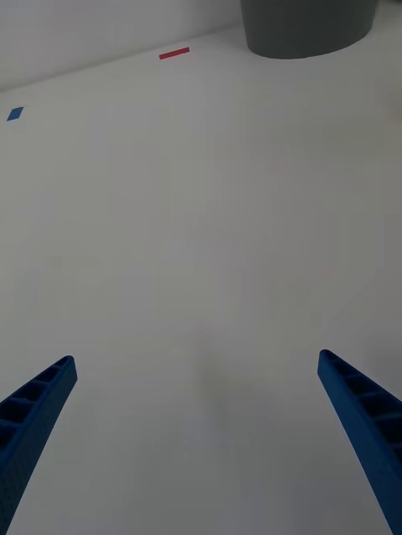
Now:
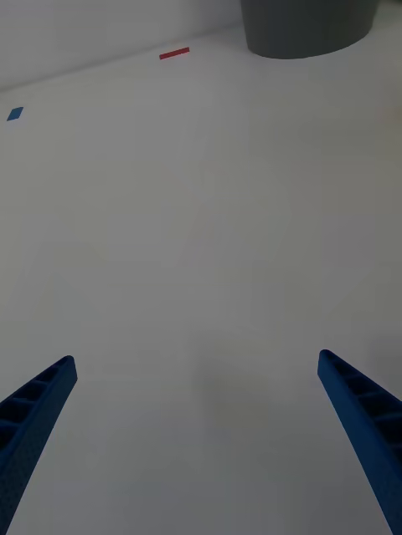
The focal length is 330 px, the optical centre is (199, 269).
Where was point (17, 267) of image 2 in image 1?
[17, 267]
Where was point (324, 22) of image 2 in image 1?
[324, 22]
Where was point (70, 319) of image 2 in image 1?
[71, 320]
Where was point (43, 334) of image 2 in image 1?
[44, 335]
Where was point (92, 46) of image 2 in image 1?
[92, 46]
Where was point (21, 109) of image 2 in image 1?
[21, 109]
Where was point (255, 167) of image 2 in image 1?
[255, 168]
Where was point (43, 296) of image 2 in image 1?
[44, 296]
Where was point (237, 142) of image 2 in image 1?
[237, 142]
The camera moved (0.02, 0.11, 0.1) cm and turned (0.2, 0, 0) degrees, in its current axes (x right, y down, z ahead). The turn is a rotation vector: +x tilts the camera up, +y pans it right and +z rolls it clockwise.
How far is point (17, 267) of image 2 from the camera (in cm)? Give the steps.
Same point in image 1: (17, 267)
Lens distortion: small
With the camera's turn undone = (17, 267) rotated by (-0.2, 0, 0) degrees = (17, 268)
Disparity in y = 268 - 267 = 1 px, too small to triangulate
Depth: about 26.4 cm
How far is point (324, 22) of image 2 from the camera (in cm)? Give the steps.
Same point in image 1: (324, 22)
Lens distortion: small
With the camera's turn undone = (324, 22) rotated by (-0.2, 0, 0) degrees = (324, 24)
Disparity in y = 24 - 22 = 2 px, too small to triangulate
Depth: about 35.9 cm
